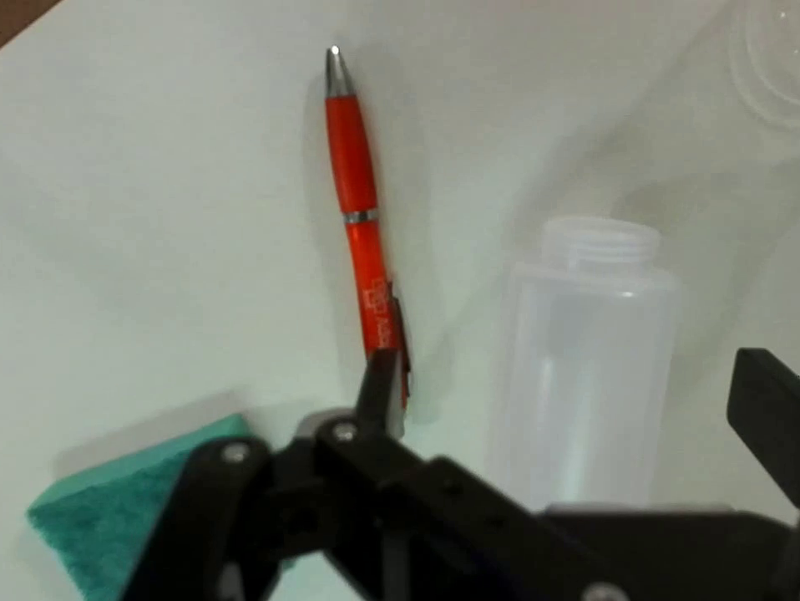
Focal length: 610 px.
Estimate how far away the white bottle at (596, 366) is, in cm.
22.4
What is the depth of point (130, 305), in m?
0.224
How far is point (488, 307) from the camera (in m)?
0.230
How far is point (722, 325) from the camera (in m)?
0.236
